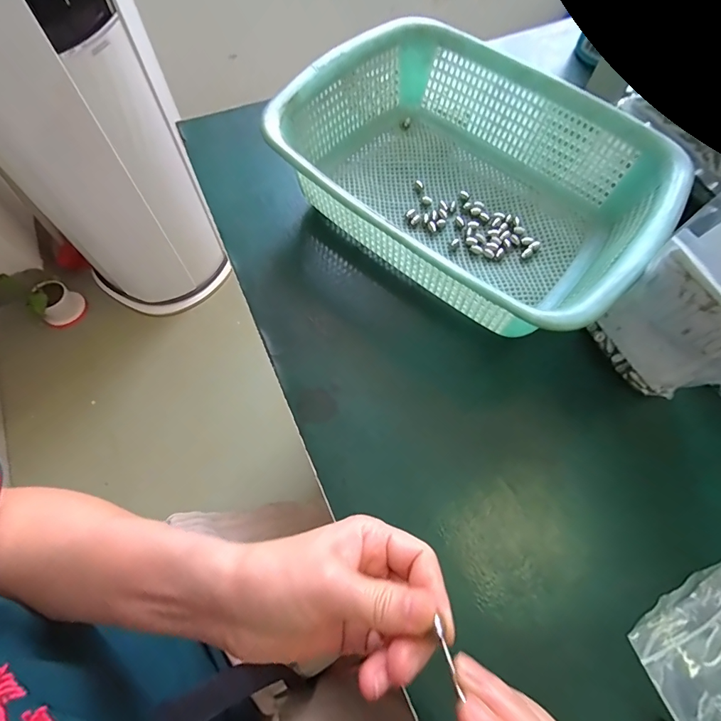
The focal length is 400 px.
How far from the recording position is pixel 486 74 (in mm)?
383

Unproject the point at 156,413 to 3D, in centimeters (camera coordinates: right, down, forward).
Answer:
(-54.8, 14.2, 108.2)

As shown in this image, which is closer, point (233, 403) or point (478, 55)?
point (478, 55)

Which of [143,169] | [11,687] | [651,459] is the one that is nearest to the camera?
[11,687]

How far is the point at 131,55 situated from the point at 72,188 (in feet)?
1.483

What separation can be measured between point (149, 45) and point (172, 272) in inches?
21.93

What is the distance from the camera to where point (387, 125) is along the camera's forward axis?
16.39 inches

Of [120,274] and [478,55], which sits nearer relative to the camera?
[478,55]

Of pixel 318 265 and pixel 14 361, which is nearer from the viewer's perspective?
pixel 318 265

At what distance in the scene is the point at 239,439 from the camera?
3.558ft

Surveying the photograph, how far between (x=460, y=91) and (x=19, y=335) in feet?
4.307

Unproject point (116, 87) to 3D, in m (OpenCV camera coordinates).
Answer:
(-0.460, -0.514, 0.761)

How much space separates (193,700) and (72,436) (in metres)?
0.983

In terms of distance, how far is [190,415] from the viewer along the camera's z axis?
3.558 feet

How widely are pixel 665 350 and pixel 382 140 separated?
317 mm

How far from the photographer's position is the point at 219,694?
0.296 meters

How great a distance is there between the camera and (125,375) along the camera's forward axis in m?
1.133

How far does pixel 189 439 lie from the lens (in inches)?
41.98

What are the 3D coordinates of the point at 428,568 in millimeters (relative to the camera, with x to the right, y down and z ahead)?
(32, 98, 191)

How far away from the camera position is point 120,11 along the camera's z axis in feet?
2.229

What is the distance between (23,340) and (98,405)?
0.986 feet

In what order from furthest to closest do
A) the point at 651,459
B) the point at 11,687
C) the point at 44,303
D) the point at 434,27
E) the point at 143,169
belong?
the point at 44,303, the point at 143,169, the point at 434,27, the point at 651,459, the point at 11,687

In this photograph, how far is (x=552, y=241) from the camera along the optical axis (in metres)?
0.366
